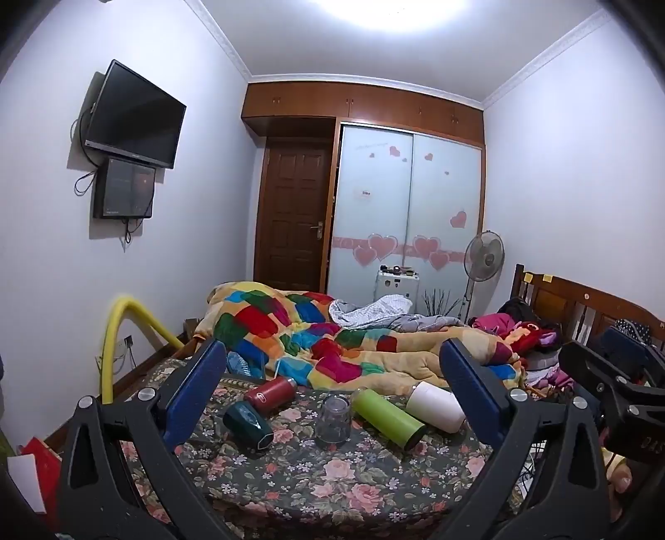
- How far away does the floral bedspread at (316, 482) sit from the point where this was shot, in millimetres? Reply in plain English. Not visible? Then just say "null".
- Around 321 millimetres.
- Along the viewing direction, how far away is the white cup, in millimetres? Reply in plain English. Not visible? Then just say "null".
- 445 millimetres, roughly.
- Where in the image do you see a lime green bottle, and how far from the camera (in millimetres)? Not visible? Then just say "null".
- (389, 417), 436 millimetres
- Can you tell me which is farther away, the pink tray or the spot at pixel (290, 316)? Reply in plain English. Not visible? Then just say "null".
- null
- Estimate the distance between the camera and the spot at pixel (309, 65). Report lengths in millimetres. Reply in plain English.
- It's 1911 millimetres away.
